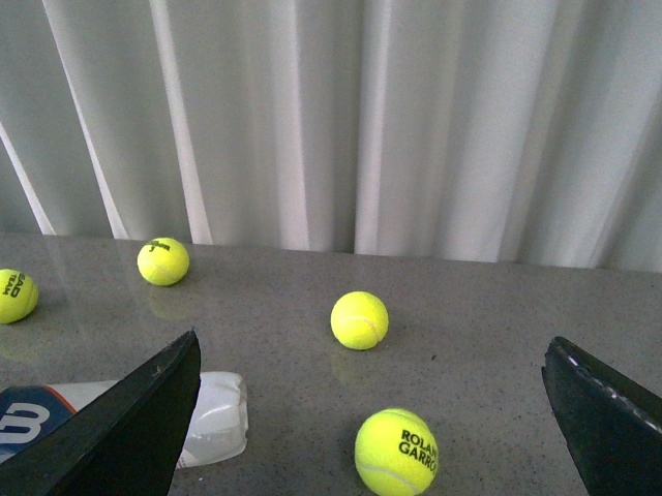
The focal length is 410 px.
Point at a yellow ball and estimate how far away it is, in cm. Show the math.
Pixel: (163, 260)
Edge pixels: (138, 261), (188, 261)
Size in pixels = 188 - 138 = 50 px
True size ~ 6.8 cm
Depth = focal length * true size / size in pixels = 410 * 6.8 / 50 = 55.8 cm
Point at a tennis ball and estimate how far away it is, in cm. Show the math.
Pixel: (396, 455)
Edge pixels: (355, 452), (437, 452)
Size in pixels = 437 - 355 = 82 px
True size ~ 6.3 cm
Depth = focal length * true size / size in pixels = 410 * 6.3 / 82 = 31.5 cm
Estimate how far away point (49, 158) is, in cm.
68.4
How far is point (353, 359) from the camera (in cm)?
47.9
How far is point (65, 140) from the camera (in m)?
0.67
